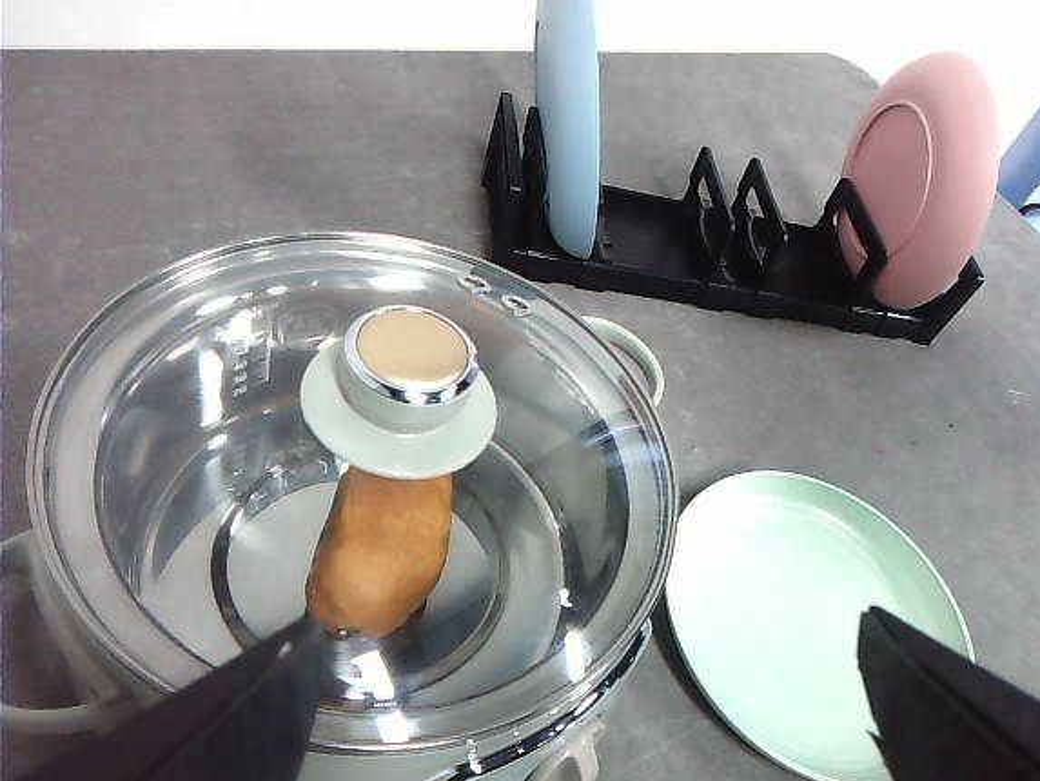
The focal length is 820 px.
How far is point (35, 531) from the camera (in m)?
0.266
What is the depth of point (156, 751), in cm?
8.5
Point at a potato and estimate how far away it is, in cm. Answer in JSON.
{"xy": [383, 554], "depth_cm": 34.1}
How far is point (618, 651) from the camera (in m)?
0.315
